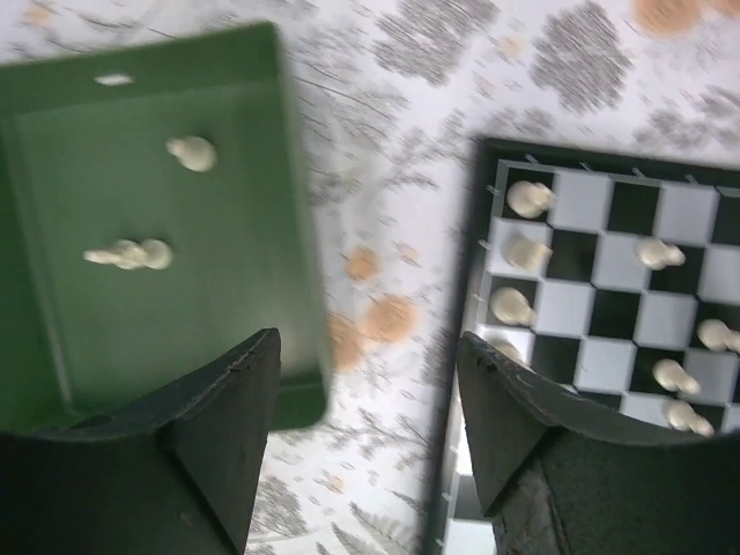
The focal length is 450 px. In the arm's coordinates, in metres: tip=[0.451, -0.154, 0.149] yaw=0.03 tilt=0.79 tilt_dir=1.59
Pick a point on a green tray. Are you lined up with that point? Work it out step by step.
Green tray: at (94, 334)
Going straight down, the gripper lands at: (364, 295)
Offset right in the image ≈ -0.173 m
Offset up in the image ≈ -0.029 m
Image right, in the arm's axes = (cos(yaw), sin(yaw)) = (cos(0.03), sin(0.03)) = (1.000, 0.030)
Image up, in the arm's axes = (-sin(yaw), cos(yaw)) = (-0.030, 1.000)
Move = offset right · image right + offset up · image up = -0.173 · (1.000, 0.030) + (-0.029) · (-0.030, 1.000) = (-0.172, -0.034) m
New position = tip + move = (0.451, -0.154) + (-0.172, -0.034) = (0.279, -0.188) m
Distance to move = √((-0.172)² + (-0.034)²) = 0.175 m
Lined up (within 0.02 m)? 0.175 ≥ 0.02, so no
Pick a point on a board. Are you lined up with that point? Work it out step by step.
Board: at (615, 317)
Going straight down, the gripper lands at: (364, 295)
Offset right in the image ≈ 0.151 m
Offset up in the image ≈ -0.011 m
Image right, in the arm's axes = (cos(yaw), sin(yaw)) = (cos(0.03), sin(0.03)) = (1.000, 0.030)
Image up, in the arm's axes = (-sin(yaw), cos(yaw)) = (-0.030, 1.000)
Move = offset right · image right + offset up · image up = 0.151 · (1.000, 0.030) + (-0.011) · (-0.030, 1.000) = (0.151, -0.006) m
New position = tip + move = (0.451, -0.154) + (0.151, -0.006) = (0.602, -0.160) m
Distance to move = √(0.151² + (-0.006)²) = 0.151 m
Lined up (within 0.02 m)? 0.151 ≥ 0.02, so no
